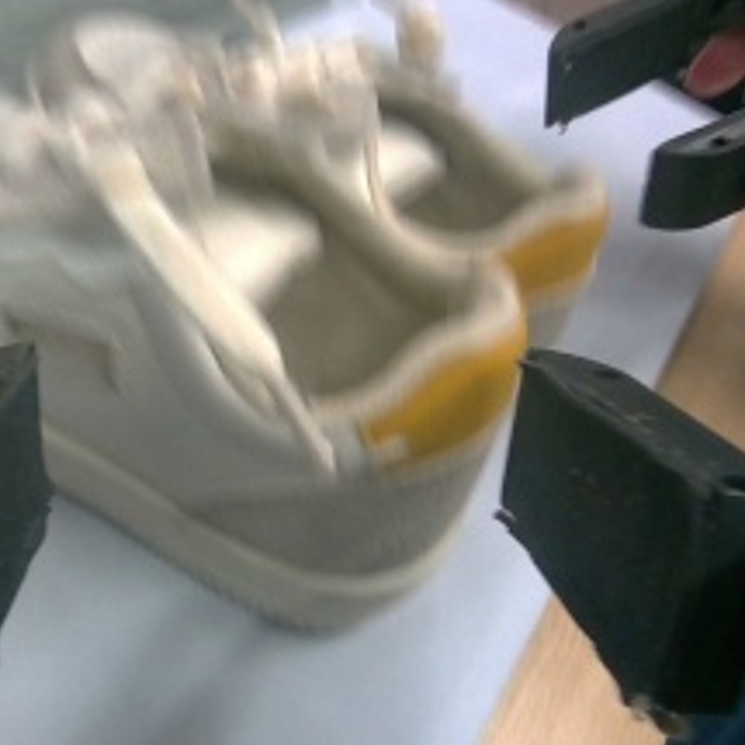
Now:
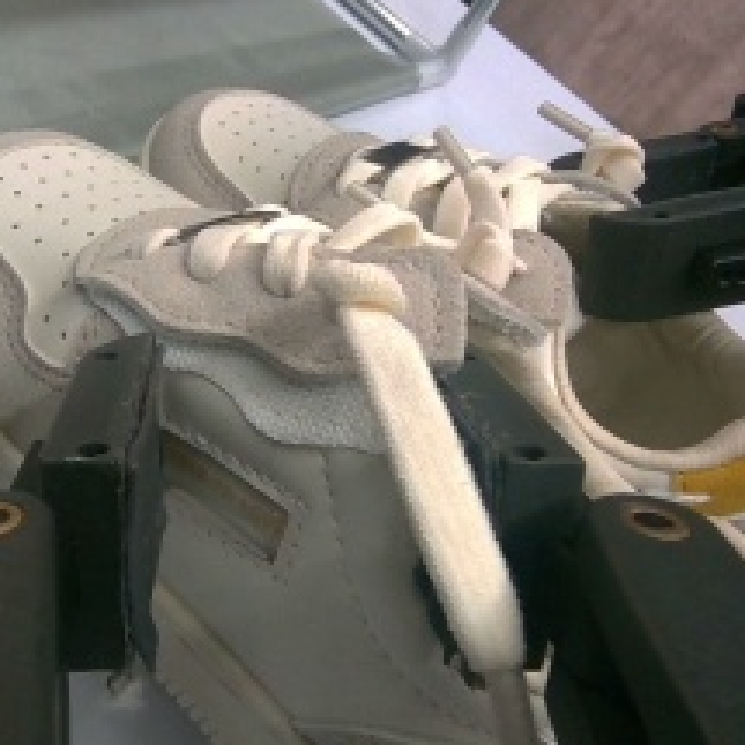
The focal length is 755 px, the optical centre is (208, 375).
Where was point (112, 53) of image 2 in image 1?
[20, 3]
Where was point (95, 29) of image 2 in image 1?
out of view
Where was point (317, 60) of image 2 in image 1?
out of view
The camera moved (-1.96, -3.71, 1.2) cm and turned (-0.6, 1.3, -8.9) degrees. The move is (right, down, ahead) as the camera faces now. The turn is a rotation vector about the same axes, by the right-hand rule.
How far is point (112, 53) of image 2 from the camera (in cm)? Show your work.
Match in image 1: (20, 3)
Lens distortion: small
With the camera's turn undone = (20, 3) rotated by (0.6, -1.3, 8.9) degrees = (62, -35)
Disparity in y = -35 - 53 = -88 px
Pixels from centre = -35 - 375 = -410 px
Depth = (focal length × move down - pixels from centre × move ahead) / disparity = (755 × (-3.71) - (-410) × 1.2) / (-88) = (-2801.05 - (-492)) / (-88) = -2309.05 / (-88) = 26.2 cm
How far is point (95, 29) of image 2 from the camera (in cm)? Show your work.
Match in image 1: out of view, so can't triangulate
Depth ≈ 26.4 cm
